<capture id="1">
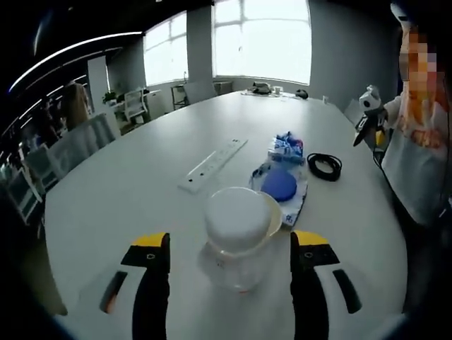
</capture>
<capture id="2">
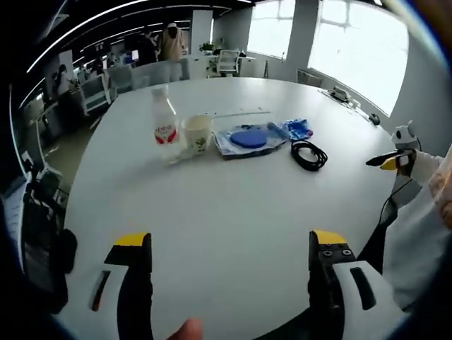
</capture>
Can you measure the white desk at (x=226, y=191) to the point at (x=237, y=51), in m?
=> 3.411
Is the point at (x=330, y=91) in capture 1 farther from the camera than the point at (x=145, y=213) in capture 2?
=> yes
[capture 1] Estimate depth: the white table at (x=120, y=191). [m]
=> 0.308
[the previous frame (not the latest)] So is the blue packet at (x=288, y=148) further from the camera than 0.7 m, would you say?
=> no
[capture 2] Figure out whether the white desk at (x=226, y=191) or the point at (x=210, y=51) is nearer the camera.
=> white desk at (x=226, y=191)
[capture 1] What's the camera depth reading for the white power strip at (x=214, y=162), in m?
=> 0.401
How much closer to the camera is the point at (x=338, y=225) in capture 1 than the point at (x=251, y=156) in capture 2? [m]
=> 0.143
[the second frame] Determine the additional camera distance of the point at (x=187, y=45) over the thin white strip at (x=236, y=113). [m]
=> 3.373
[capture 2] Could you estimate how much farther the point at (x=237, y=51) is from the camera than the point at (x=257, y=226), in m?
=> 2.273
